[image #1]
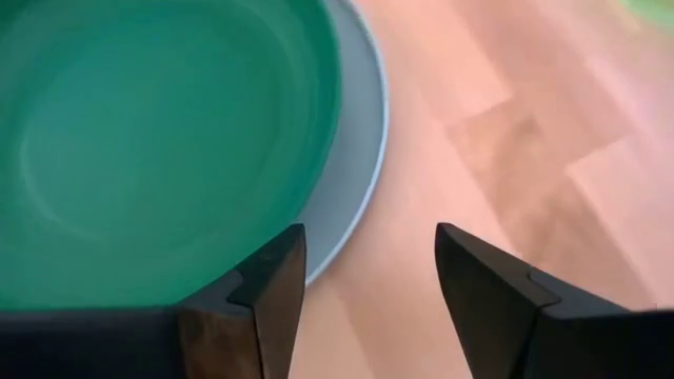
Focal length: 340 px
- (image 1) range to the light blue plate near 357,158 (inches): 7
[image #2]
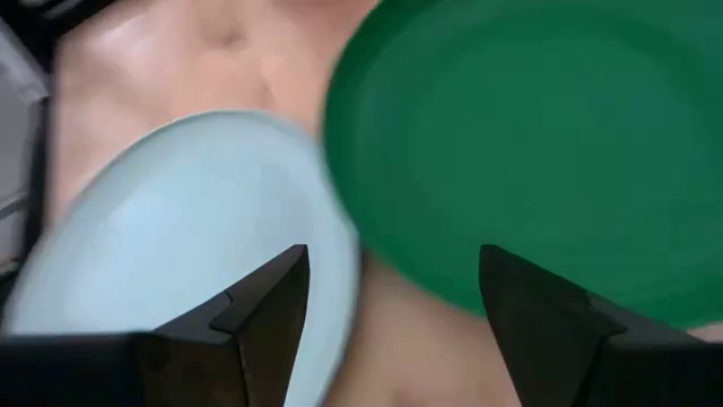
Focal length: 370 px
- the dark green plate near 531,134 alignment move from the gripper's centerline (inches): right: 3 and up: 1
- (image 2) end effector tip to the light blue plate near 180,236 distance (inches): 9
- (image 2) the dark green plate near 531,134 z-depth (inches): 8
